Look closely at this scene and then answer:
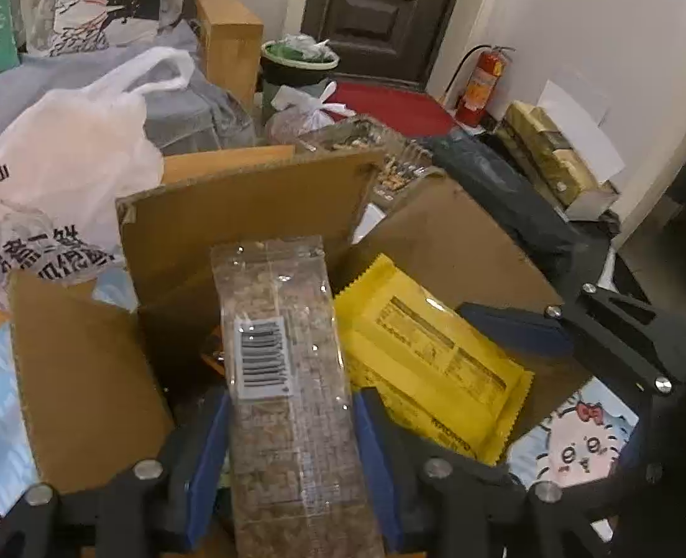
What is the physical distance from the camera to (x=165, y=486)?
67 millimetres

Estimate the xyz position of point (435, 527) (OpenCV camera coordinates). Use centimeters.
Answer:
(2.0, 5.0, 6.4)

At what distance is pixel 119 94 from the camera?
21.1 cm

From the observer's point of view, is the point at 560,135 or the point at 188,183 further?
the point at 560,135

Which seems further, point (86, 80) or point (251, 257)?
point (86, 80)

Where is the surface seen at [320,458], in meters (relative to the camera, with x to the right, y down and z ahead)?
(-0.006, 0.058, 0.114)

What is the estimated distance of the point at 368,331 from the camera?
15.6cm

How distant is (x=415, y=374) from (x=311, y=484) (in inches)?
2.48

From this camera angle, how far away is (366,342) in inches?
6.03

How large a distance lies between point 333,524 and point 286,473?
0.023 m

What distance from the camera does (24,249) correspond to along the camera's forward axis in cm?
19.8

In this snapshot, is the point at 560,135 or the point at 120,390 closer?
the point at 120,390

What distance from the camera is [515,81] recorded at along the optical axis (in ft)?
5.400

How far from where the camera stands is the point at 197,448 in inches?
3.15

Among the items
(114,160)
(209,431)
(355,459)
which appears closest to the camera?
(209,431)

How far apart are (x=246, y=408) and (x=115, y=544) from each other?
0.070 m

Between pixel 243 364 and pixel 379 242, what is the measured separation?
0.420 ft

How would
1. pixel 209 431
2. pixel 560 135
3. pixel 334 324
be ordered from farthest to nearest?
1. pixel 560 135
2. pixel 334 324
3. pixel 209 431

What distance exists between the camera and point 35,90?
66.5 cm

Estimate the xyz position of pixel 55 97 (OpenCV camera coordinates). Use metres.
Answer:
(-0.180, -0.123, 0.173)

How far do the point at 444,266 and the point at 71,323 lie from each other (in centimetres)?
18.5

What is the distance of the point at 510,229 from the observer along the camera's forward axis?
401 millimetres

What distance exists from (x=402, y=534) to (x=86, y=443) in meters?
0.096
